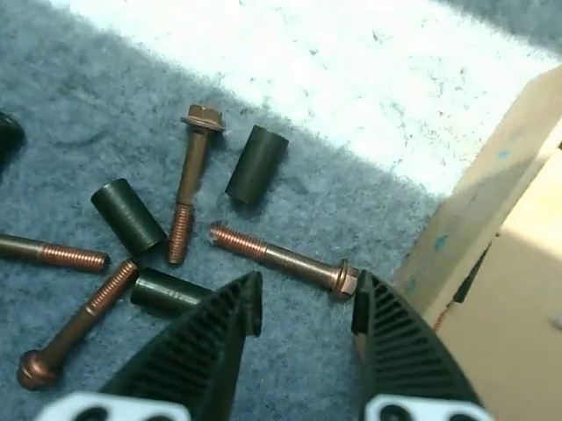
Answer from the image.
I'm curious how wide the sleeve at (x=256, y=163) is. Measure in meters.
~0.017 m
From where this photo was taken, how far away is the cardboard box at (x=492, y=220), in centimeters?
~14.4 cm
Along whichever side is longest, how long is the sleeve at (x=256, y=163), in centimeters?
~3.4 cm
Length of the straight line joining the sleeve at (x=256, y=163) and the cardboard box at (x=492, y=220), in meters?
~0.097 m
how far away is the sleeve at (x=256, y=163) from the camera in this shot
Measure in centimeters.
~17.7 cm
